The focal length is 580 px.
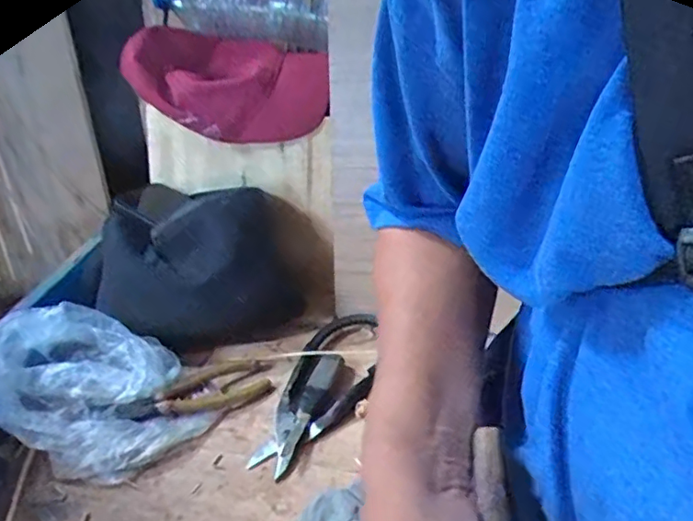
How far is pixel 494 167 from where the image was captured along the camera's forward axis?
10.23 inches

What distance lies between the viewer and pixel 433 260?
35.7cm

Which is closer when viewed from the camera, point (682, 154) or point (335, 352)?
point (682, 154)

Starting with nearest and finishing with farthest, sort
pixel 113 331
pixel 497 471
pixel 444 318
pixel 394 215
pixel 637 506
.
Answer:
pixel 637 506
pixel 497 471
pixel 444 318
pixel 394 215
pixel 113 331

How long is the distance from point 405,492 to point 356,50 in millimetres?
495

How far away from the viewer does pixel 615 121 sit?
0.209 metres

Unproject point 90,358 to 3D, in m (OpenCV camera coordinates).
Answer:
(-0.264, 0.101, 0.598)

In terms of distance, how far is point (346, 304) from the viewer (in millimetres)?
681

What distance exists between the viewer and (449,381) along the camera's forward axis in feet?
1.010

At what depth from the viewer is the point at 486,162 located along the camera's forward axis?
10.29 inches

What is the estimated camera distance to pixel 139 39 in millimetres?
753

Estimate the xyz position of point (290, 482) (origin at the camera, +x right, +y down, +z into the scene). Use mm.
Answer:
(-49, 197, 515)

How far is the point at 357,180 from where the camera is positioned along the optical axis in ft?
2.118

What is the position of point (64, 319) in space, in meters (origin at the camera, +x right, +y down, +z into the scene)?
(-0.291, 0.061, 0.599)

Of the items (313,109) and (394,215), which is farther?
(313,109)

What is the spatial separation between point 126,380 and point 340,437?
22.0 cm

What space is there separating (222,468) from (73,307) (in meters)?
0.234

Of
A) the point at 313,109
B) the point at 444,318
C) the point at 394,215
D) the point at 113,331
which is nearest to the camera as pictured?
the point at 444,318

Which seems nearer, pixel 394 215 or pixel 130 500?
pixel 394 215

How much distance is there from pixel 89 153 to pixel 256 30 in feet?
2.394

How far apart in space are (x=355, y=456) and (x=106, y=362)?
0.273 m

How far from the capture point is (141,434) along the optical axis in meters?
0.543

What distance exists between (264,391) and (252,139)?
0.291m
